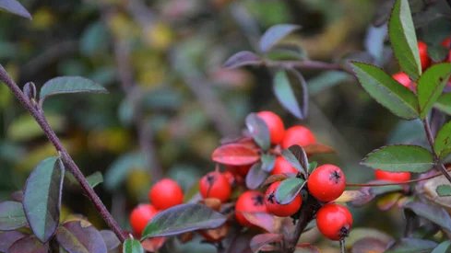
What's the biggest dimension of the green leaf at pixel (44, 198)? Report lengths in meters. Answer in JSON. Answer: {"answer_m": 0.016}
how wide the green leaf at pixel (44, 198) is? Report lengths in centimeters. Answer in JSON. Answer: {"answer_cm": 0.7}
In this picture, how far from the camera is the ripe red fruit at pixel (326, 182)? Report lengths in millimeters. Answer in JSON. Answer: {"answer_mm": 160}
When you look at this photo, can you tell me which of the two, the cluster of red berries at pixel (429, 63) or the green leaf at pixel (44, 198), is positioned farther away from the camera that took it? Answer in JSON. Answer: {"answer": "cluster of red berries"}
